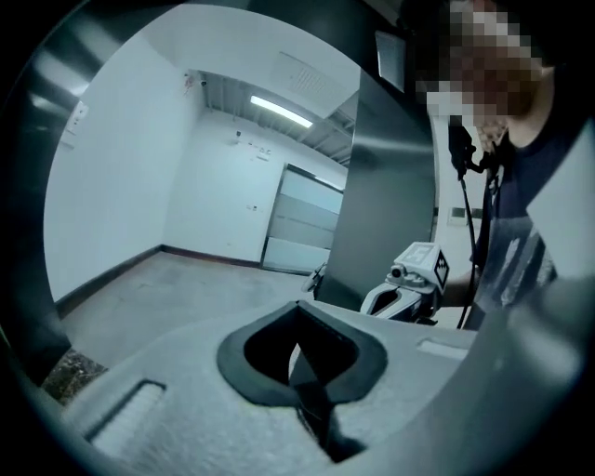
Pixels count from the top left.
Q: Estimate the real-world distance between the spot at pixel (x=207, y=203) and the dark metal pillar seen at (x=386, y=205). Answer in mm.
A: I'd say 3113 millimeters.
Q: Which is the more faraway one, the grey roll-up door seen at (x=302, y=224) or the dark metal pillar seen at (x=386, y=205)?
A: Probably the grey roll-up door.
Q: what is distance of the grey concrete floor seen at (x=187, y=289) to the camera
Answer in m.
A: The depth is 1.516 meters.
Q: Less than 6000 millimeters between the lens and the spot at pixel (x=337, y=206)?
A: yes
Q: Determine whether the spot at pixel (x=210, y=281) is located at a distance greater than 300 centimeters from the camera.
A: no
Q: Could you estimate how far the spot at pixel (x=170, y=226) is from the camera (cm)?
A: 232.2 centimeters from the camera.
